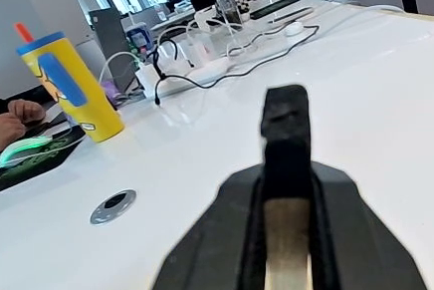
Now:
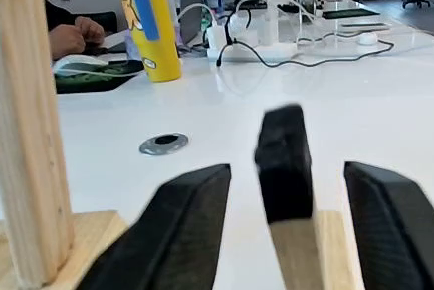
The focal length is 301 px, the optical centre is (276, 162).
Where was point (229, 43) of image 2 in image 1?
[162, 78]
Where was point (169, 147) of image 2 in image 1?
[118, 209]
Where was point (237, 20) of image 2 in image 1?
[164, 53]
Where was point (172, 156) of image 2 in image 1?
[122, 217]
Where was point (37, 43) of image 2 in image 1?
out of view
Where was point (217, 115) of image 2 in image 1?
[162, 157]
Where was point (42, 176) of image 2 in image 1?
out of view
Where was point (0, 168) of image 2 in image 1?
out of view
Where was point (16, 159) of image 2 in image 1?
out of view
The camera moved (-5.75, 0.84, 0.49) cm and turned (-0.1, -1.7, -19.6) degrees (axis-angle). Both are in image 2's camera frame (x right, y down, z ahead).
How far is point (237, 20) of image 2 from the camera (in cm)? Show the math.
In image 1: (164, 53)
Lens distortion: small
Corrected for the turn = (164, 53) rotated by (0.1, 1.7, 19.6) degrees = (216, 24)
Disparity in x = 216 - 237 = -21 px
Pixels from centre = 216 - 276 = -60 px
Depth = (focal length × move right - pixels from centre × move ahead) / disparity = (301 × (-5.75) - (-60) × 0.49) / (-21) = (-1730.75 - (-29.4)) / (-21) = -1701.35 / (-21) = 81.0 cm
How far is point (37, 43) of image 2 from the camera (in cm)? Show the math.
In image 1: out of view, so can't triangulate
Estimated depth ≈ 14.3 cm
